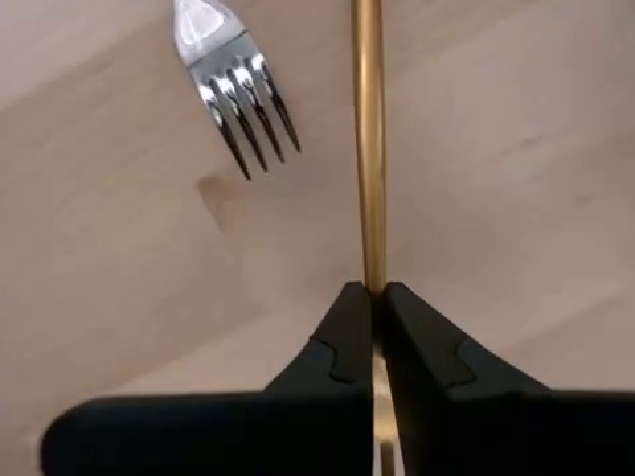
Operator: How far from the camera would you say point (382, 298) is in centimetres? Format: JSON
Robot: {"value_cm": 9.5}
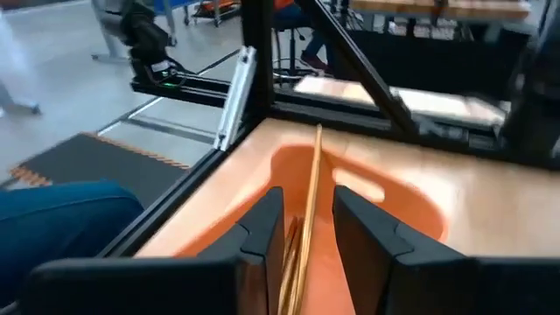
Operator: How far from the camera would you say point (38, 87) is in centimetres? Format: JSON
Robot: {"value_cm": 263.5}
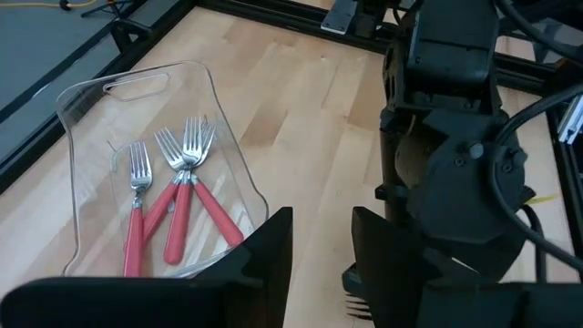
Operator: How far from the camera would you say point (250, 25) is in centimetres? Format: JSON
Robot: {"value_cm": 60.2}
